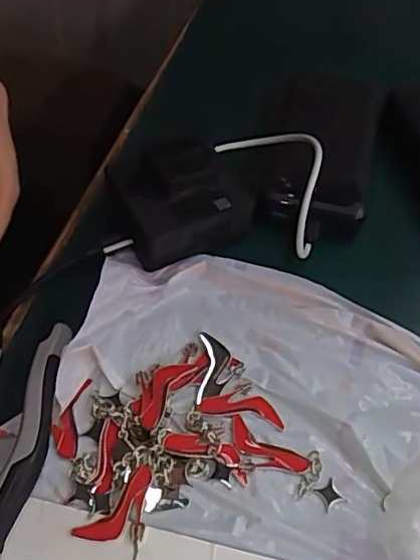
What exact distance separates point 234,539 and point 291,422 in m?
0.07

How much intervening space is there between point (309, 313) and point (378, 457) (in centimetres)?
9.4

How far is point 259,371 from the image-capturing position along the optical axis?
1.078 feet

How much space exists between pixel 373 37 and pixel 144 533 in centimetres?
96.0

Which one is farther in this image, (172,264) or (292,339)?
(172,264)

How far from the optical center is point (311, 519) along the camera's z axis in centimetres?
27.6

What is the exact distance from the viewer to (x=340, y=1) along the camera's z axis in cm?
98.0

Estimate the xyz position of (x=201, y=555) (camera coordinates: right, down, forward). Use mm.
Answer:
(-4, 131, 259)

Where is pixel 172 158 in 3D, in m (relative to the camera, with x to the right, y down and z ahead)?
(-0.024, -0.075, 0.370)

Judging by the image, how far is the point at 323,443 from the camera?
0.995 ft

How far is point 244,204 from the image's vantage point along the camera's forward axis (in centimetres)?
37.3

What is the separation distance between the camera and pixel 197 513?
0.27 meters

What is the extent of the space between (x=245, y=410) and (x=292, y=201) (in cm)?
15.1

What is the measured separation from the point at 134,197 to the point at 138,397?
128 mm

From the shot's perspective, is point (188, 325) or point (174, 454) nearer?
point (174, 454)

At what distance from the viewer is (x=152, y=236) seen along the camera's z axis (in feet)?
1.16

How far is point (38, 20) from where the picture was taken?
1117 millimetres

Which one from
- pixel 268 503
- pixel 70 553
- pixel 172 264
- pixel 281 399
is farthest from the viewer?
pixel 172 264

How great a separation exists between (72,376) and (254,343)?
0.352ft

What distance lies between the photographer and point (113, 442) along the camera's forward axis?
28.7cm

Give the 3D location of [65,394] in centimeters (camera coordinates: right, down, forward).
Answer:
(-7.7, 6.1, 29.5)

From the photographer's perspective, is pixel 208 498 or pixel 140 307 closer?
pixel 208 498

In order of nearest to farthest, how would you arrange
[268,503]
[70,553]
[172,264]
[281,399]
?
[70,553], [268,503], [281,399], [172,264]
